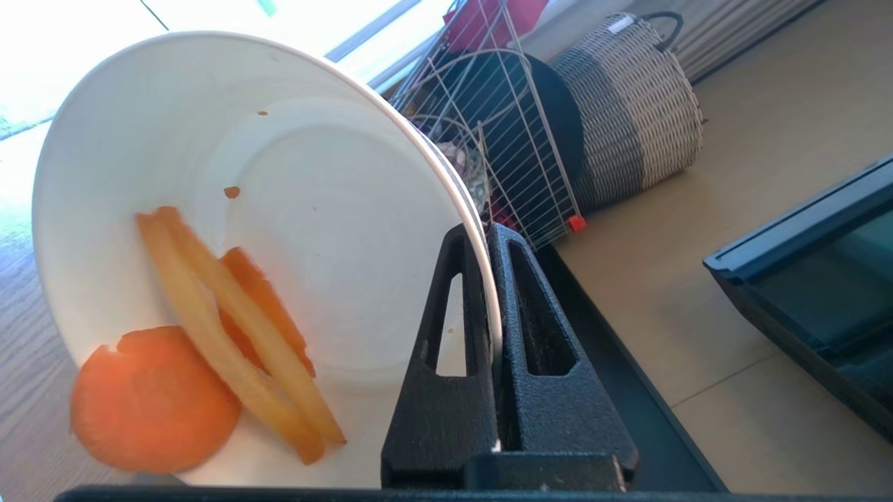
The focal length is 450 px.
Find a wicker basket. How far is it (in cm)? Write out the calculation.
Pixel: (618, 68)
Endpoints: (581, 117), (693, 93)
Size in the image = sqrt((693 - 581)^2 + (117 - 93)^2) = 115 px
Actual size: about 24.3 cm
Distance from the camera = focal length * actual size / size in the image = 450 * 24.3 / 115 = 95.1 cm
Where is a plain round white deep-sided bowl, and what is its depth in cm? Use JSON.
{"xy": [209, 112], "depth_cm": 11.7}
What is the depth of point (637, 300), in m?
0.903
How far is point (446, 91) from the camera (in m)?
0.900
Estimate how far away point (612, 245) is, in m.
1.041
